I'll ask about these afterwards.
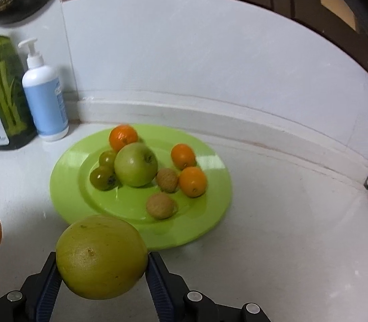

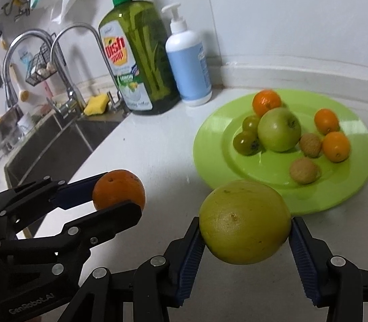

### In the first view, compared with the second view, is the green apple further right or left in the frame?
left

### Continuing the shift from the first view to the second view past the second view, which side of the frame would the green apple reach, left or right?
right

